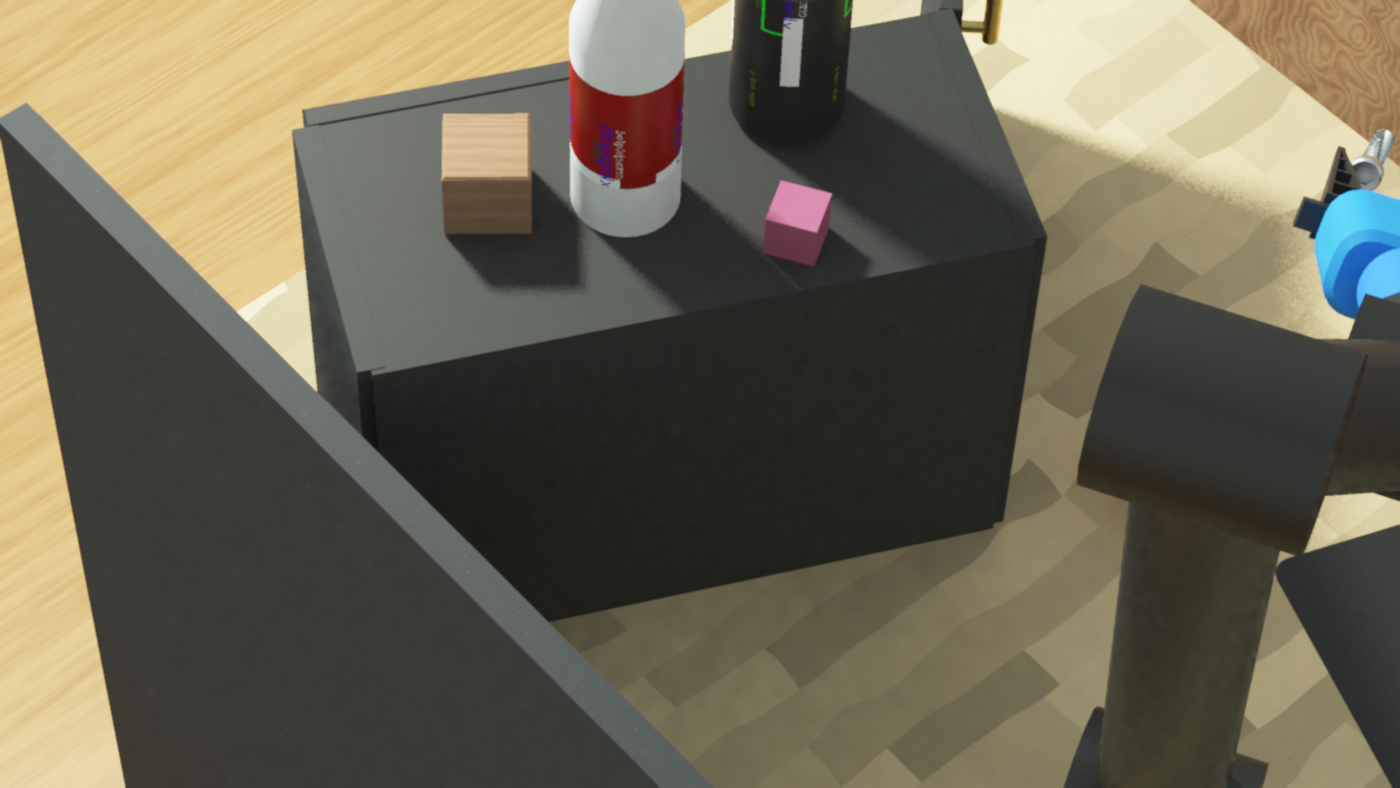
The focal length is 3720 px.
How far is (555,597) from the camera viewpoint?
216.4 centimetres

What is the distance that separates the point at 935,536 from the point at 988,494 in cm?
4.5

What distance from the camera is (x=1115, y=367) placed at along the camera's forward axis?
1.461 metres

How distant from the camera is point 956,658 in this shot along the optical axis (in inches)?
85.62

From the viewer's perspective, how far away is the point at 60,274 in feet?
6.932

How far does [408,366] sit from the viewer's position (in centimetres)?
195.6

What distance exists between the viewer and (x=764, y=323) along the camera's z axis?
200.8 cm

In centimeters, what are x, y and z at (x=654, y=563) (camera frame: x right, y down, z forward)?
(-2.6, 9.9, 216.4)

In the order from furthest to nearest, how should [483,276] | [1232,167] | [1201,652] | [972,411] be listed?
1. [1232,167]
2. [972,411]
3. [483,276]
4. [1201,652]

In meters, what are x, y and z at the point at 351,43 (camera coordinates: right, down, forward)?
(-0.311, -0.313, 3.319)

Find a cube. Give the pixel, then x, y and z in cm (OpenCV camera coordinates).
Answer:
[486,173], at (-11.3, -11.7, 197.6)

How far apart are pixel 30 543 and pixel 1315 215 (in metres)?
1.425

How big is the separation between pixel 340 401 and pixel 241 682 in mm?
255

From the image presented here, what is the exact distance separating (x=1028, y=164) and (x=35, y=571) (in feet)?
3.207

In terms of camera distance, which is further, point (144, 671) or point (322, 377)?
point (144, 671)

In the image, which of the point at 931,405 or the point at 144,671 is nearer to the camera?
the point at 931,405

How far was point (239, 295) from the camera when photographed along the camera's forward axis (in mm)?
3144

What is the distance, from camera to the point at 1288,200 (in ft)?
7.847
